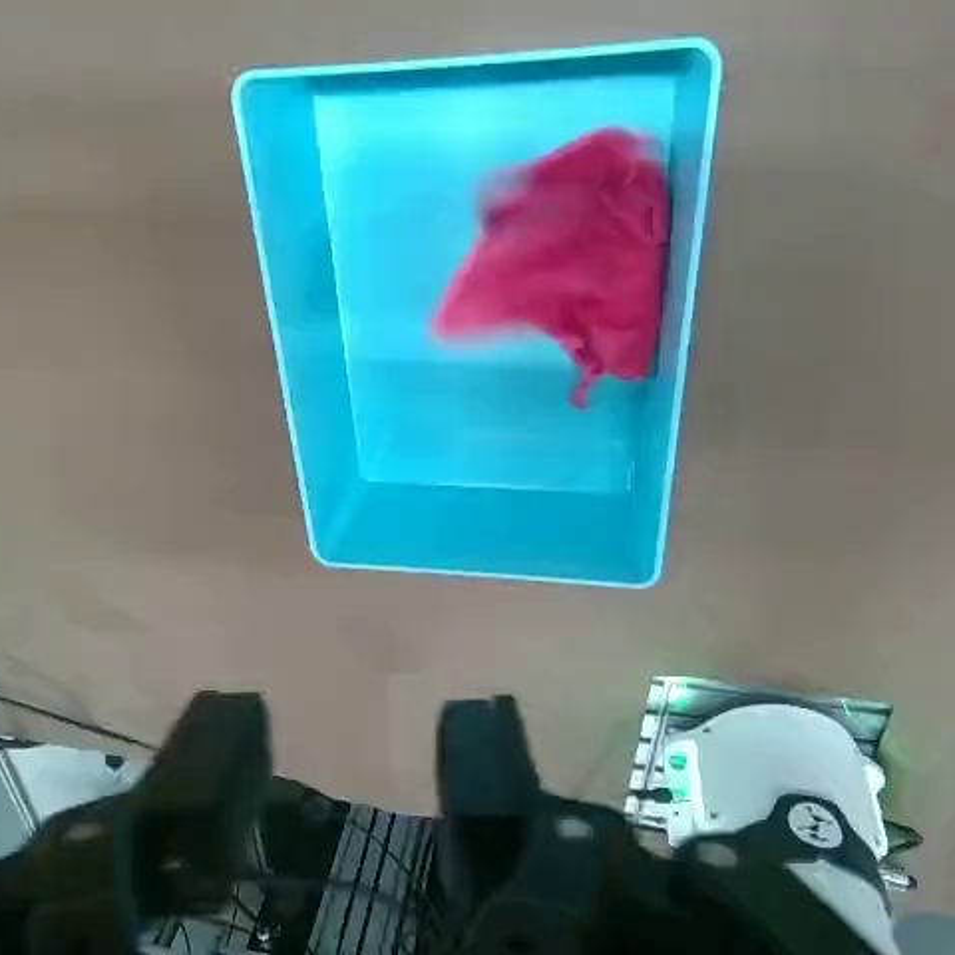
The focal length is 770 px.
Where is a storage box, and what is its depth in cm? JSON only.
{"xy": [446, 458], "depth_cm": 61.2}
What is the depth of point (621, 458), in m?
0.580
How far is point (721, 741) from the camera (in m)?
0.665
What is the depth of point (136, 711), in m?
0.885
